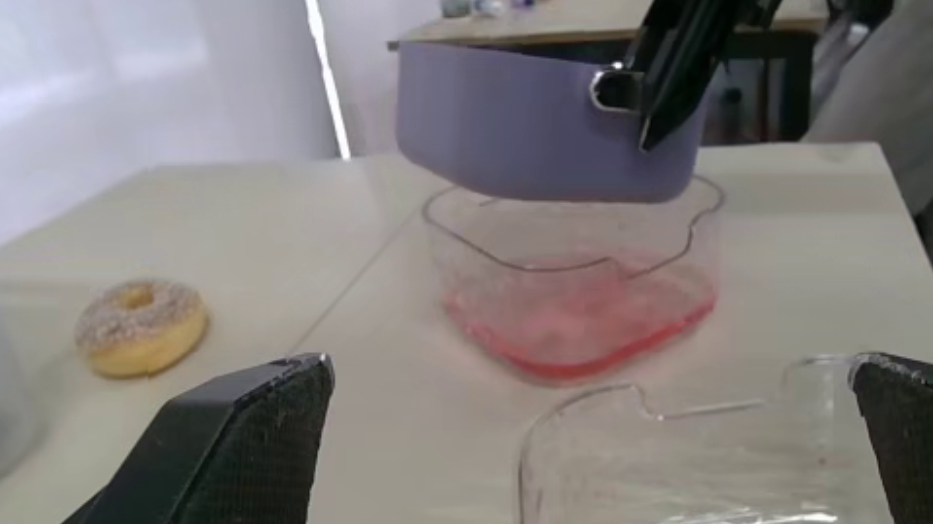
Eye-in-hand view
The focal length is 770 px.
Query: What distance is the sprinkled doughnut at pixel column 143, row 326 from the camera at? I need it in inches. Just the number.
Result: 18.4
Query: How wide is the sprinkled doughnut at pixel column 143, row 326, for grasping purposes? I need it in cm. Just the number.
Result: 7.7
